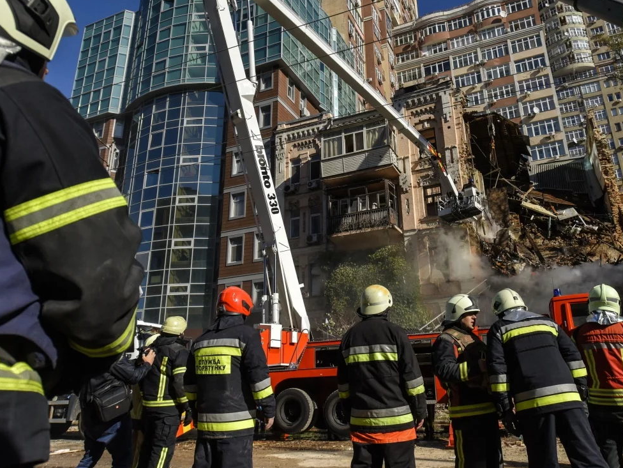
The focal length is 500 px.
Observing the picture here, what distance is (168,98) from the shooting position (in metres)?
33.6

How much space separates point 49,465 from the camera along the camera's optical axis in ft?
29.6

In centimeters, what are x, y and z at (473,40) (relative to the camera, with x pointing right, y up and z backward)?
(1649, 1962, -4866)

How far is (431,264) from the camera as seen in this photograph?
22.9 meters

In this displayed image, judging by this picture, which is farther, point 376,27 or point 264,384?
point 376,27

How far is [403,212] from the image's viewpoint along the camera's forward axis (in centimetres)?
2455

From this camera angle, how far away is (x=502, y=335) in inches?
169

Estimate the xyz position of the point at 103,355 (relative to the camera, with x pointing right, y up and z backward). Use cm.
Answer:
(-56, -33, -143)

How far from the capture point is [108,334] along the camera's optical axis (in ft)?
4.48

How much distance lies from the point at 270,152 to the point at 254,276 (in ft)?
24.3

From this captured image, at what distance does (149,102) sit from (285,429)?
94.2 ft

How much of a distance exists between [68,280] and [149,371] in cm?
526

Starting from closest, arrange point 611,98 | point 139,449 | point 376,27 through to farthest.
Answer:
point 139,449 < point 376,27 < point 611,98

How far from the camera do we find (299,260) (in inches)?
1048

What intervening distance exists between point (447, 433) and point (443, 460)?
108 inches

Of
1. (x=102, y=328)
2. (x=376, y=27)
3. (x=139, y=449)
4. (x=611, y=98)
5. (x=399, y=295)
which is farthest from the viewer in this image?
(x=611, y=98)

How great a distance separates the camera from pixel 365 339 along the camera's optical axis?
4445mm

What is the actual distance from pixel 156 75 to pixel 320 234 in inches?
663

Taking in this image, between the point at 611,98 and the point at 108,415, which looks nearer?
the point at 108,415

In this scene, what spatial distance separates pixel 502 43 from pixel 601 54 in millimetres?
29963

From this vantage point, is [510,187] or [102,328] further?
[510,187]

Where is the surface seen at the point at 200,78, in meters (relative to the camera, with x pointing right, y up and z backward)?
(-7.05, 10.04, -32.79)

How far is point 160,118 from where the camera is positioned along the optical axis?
33.4 meters
